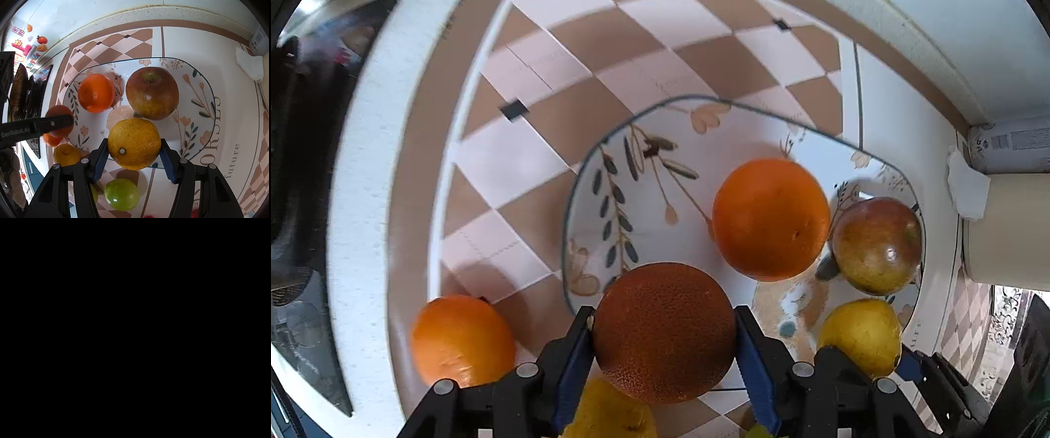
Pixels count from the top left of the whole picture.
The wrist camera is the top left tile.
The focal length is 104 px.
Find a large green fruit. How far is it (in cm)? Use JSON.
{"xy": [121, 194], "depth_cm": 11.2}
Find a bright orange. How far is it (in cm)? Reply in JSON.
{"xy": [96, 93], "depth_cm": 13.1}
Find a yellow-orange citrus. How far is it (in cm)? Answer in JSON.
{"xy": [134, 143], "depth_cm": 9.3}
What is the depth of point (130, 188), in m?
0.123
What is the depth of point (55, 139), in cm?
18.8
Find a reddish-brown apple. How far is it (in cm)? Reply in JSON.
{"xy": [152, 93], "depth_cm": 10.0}
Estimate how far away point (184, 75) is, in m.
0.132
